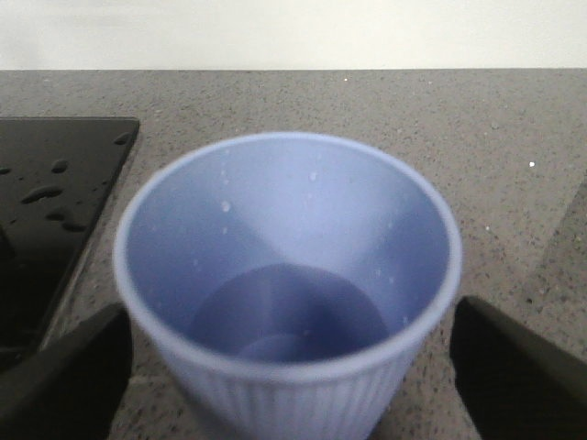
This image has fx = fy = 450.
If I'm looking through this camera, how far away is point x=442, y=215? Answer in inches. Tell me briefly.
The range from the camera to point x=442, y=215 is 4.6 in.
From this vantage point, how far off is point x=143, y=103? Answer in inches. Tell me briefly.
Along the camera's viewing axis, point x=143, y=103 is 15.0 in out.
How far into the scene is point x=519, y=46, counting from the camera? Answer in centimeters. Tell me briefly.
The z-distance from the camera to point x=519, y=46 is 43.0 cm.
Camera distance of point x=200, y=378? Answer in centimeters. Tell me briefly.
The range from the camera to point x=200, y=378 is 9.1 cm.
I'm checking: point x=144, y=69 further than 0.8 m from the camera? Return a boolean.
False
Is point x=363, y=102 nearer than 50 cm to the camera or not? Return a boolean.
True
